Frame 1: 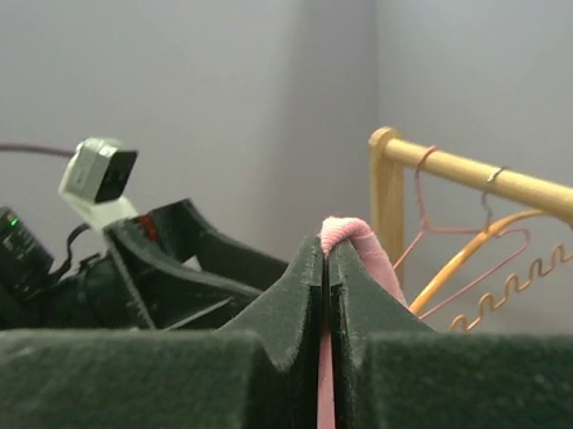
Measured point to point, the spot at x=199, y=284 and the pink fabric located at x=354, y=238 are 20 cm apart.
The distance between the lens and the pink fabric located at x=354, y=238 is 14 cm.
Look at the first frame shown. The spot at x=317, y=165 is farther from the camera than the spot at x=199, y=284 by 65 cm.
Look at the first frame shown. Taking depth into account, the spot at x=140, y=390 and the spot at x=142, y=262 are 30 cm apart.
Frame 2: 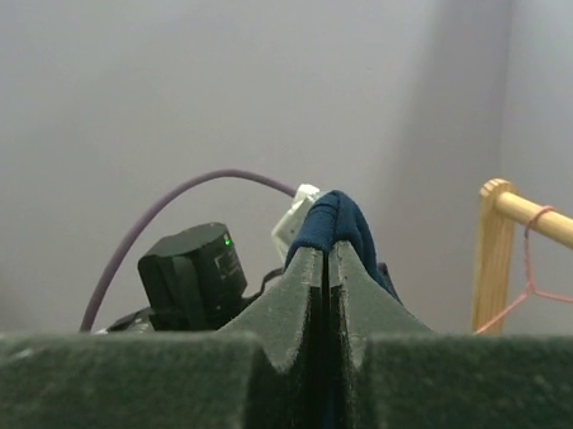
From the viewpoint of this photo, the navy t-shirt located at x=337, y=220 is 14 cm away.
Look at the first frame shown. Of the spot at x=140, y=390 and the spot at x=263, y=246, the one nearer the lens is the spot at x=140, y=390.
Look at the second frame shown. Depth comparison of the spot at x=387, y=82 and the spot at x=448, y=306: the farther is the spot at x=448, y=306.
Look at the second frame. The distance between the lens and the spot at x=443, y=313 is 104 cm.
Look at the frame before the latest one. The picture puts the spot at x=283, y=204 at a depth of 95 cm.
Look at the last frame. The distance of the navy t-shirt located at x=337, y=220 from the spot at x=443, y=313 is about 97 cm.
